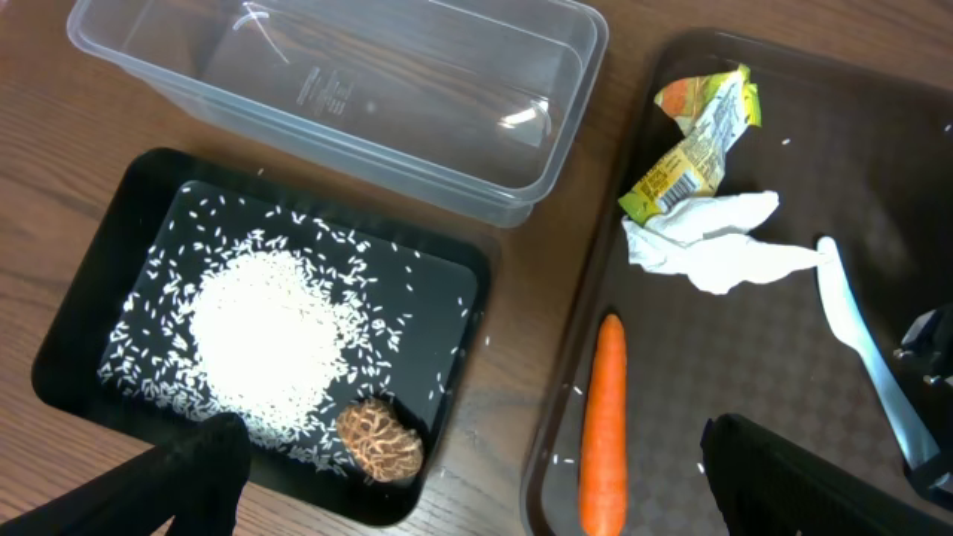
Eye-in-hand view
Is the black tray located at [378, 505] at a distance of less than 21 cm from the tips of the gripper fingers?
No.
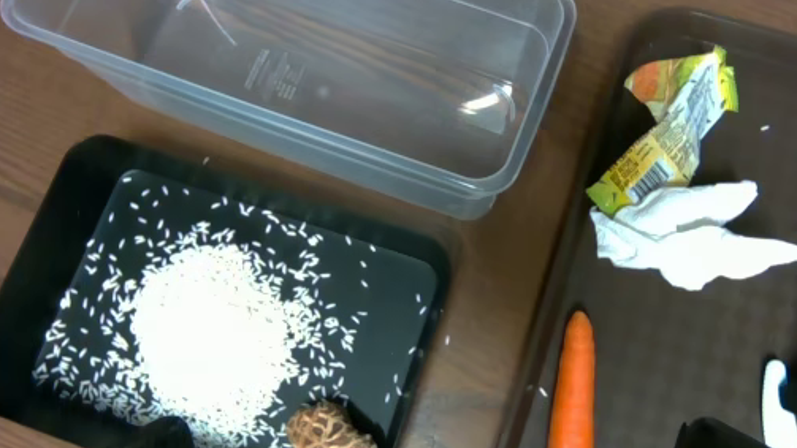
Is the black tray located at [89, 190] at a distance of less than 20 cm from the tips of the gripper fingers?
No.
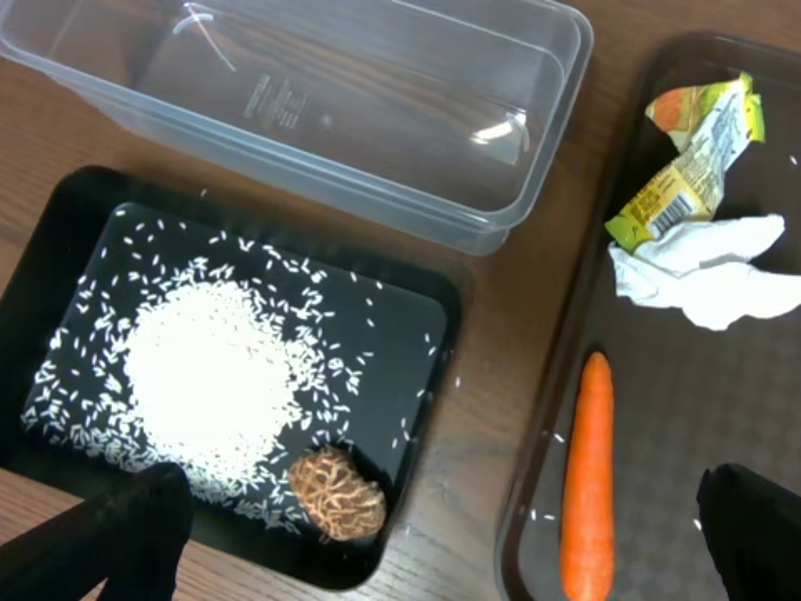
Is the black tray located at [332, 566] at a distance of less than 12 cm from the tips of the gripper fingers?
No.
